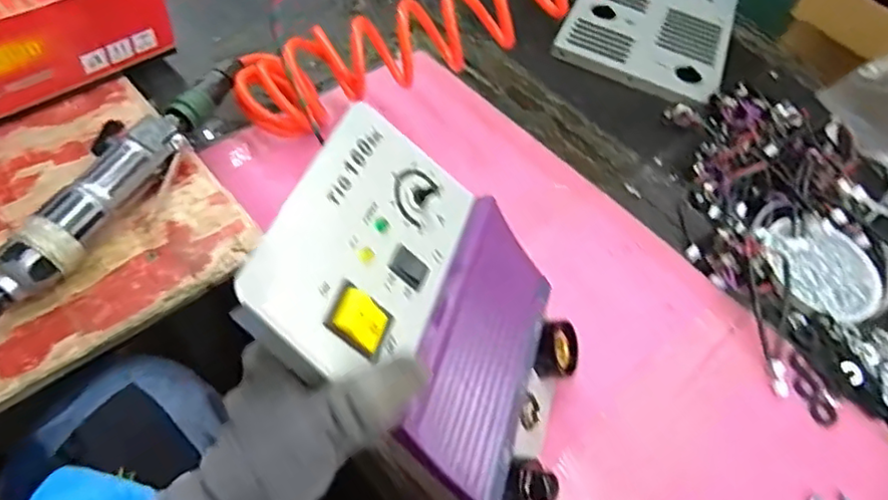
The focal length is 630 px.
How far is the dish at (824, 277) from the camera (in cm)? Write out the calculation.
Endpoints: (768, 228), (879, 309)
Actual size ≈ 11.7 cm
Size in pixels = sqrt((879 - 768)^2 + (309 - 228)^2) = 137 px
Distance = focal length * actual size / size in pixels = 630 * 11.7 / 137 = 53.8 cm
